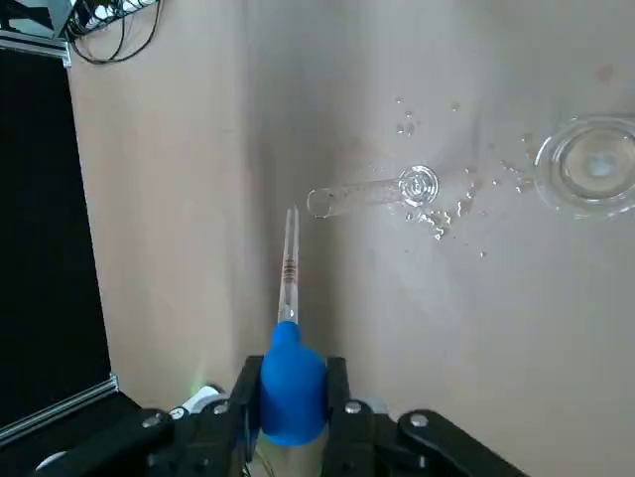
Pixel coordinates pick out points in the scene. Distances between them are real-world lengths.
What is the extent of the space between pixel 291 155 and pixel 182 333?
0.646 meters

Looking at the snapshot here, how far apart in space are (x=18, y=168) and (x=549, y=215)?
1.439 metres

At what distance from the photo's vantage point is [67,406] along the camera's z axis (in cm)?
136.7

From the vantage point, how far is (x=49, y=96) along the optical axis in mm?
1234

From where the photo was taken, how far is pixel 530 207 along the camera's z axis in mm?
478

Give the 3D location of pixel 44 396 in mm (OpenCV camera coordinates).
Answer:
(-955, 542, 1326)

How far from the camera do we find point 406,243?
1.947ft

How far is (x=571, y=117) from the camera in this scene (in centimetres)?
43.4

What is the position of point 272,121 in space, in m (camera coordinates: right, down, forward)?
(-0.087, -0.222, 0.719)

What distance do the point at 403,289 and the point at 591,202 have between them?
0.278 m

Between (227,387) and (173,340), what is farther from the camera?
(173,340)

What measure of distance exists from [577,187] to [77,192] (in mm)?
1448

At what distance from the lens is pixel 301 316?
2.510 feet

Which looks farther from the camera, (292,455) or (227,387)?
(227,387)

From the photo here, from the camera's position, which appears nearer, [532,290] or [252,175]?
[532,290]

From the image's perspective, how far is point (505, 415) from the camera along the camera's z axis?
545 millimetres

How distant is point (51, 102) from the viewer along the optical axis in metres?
1.240

